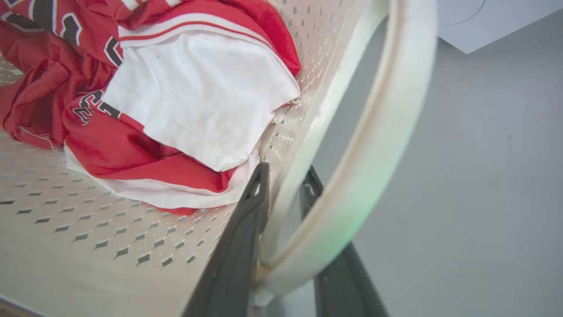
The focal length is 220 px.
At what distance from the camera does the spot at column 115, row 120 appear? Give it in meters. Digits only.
0.183
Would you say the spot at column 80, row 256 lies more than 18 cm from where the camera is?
no
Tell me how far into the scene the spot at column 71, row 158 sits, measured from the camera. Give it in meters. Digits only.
0.187
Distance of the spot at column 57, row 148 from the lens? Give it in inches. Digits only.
7.7
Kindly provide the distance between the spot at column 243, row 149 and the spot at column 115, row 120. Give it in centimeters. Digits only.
11.1
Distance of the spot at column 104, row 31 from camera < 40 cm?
yes
